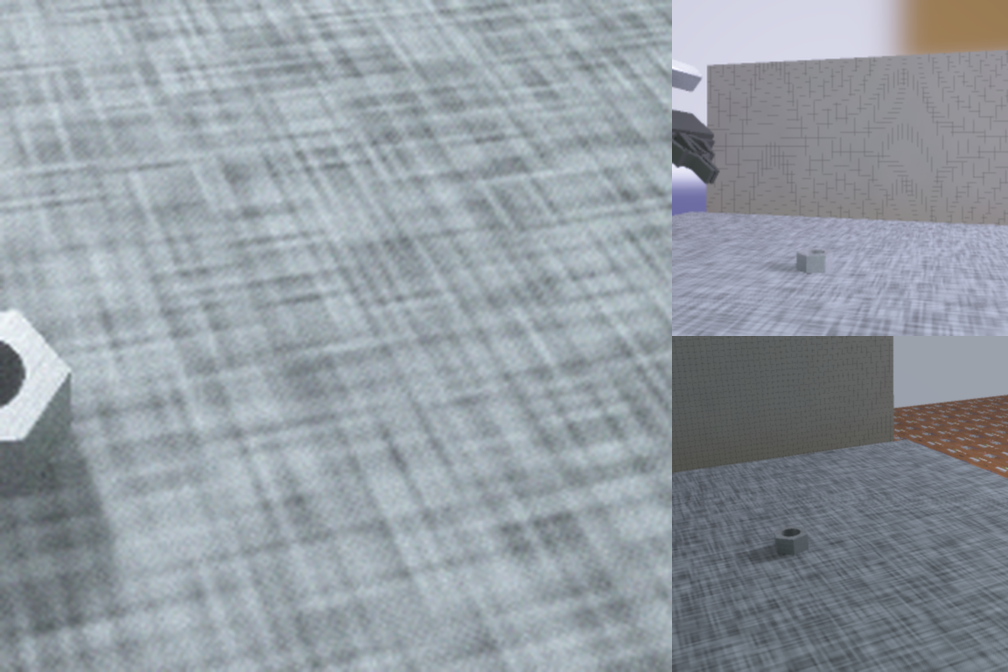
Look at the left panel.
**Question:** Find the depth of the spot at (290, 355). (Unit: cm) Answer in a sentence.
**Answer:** The z-distance from the camera to the spot at (290, 355) is 32.5 cm.

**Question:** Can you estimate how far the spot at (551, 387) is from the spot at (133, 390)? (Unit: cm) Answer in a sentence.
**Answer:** The 3D distance between the spot at (133, 390) and the spot at (551, 387) comes to 10.4 cm.

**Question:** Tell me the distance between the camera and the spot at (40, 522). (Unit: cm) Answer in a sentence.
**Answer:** From the lens, the spot at (40, 522) is about 27.8 cm away.

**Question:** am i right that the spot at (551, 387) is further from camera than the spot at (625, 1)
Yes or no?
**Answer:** no

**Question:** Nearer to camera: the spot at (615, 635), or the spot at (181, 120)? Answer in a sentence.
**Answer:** Between the spot at (615, 635) and the spot at (181, 120), the one that comes first in depth is the spot at (615, 635).

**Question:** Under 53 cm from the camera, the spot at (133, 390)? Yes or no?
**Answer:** yes

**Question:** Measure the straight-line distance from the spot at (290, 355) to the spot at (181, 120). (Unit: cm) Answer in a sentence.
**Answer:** The vector from the spot at (290, 355) to the spot at (181, 120) has a length of 9.9 cm.

